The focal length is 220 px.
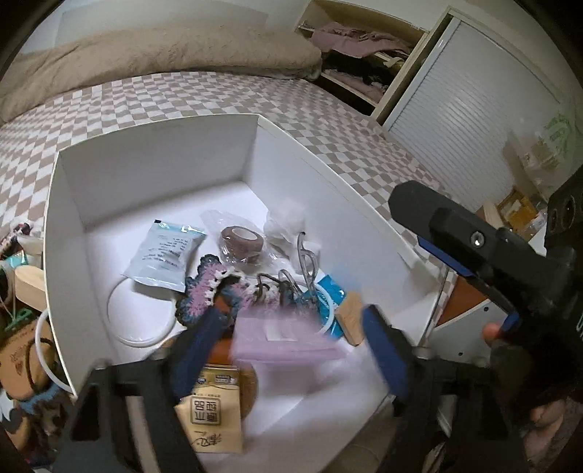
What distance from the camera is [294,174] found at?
264 mm

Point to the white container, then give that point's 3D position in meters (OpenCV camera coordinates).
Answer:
[153,153], at (-0.155, -0.110, 0.205)

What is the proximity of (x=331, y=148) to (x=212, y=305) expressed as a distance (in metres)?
0.514

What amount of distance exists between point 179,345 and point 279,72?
1.169 meters

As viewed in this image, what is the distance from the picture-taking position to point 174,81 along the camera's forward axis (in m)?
0.530

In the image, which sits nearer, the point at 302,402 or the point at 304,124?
the point at 302,402

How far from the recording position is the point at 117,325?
158 millimetres

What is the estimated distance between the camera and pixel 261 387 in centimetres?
18.0

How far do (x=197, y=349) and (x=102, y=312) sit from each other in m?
0.158

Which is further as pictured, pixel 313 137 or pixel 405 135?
pixel 405 135

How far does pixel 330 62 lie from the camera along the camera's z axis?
3.155ft

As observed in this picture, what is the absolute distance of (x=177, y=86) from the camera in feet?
1.686

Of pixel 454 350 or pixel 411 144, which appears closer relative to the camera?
pixel 454 350

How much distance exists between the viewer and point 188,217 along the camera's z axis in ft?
0.870

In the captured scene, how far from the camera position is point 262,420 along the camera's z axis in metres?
0.159

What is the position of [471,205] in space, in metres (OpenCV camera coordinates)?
(0.804, -0.199, 0.735)

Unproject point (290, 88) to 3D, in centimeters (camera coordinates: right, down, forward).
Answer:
(0.7, -72.4, 81.5)

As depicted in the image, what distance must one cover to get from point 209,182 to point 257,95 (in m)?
0.534

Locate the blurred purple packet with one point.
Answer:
(288,338)
